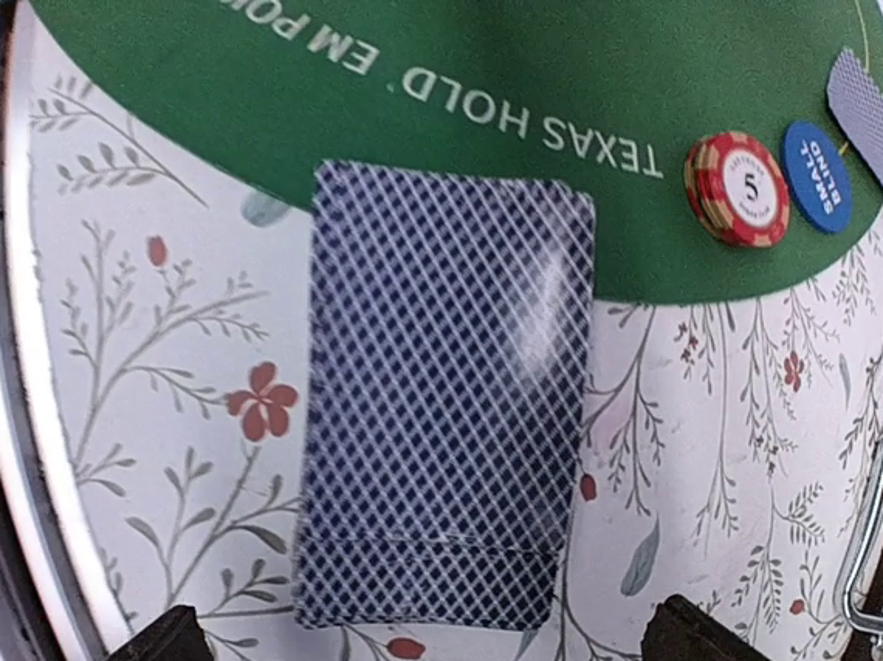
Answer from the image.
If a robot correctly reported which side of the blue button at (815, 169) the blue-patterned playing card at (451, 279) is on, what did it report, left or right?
Left.
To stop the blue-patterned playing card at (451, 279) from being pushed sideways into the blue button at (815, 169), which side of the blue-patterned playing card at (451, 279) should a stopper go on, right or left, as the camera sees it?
Right.
